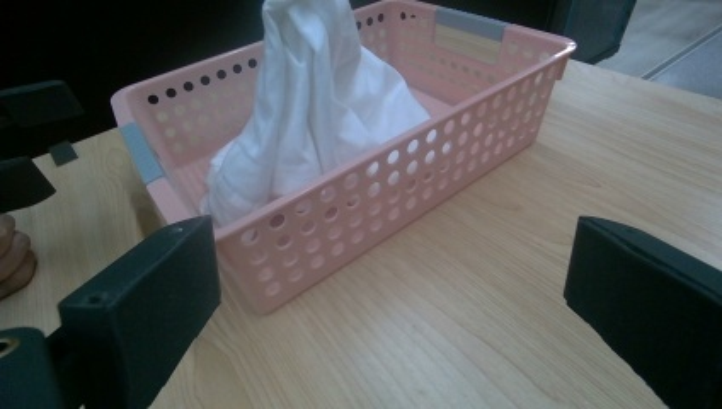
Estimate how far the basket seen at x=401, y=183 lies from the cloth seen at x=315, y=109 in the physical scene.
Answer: 67 mm.
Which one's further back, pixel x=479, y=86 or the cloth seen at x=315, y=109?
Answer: Pixel x=479, y=86.
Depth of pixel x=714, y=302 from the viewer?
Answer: 57 mm.
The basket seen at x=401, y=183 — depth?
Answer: 227 mm.
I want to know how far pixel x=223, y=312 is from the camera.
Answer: 228 mm.
